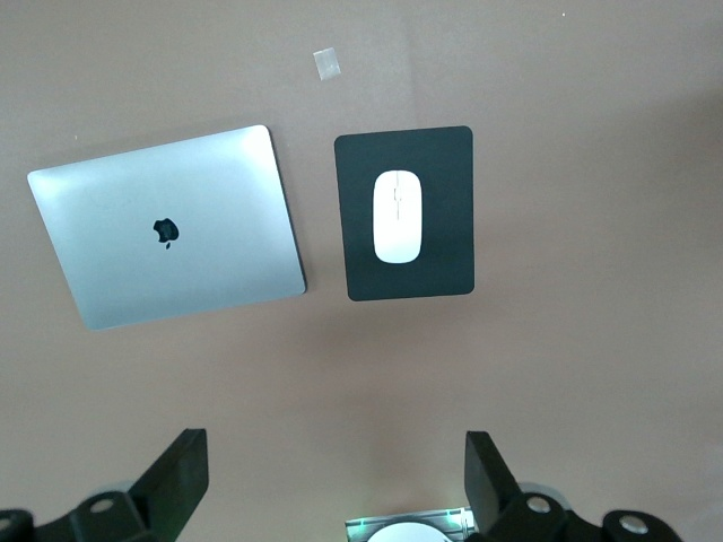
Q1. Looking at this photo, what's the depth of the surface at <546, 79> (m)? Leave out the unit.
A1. 0.487

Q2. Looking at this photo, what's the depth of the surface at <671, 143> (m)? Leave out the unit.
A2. 0.504

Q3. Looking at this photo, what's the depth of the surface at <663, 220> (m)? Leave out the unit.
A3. 0.530

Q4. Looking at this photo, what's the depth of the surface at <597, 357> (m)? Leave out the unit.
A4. 0.585

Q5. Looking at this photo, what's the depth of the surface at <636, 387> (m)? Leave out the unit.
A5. 0.597

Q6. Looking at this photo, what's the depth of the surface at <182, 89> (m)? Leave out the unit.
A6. 0.499

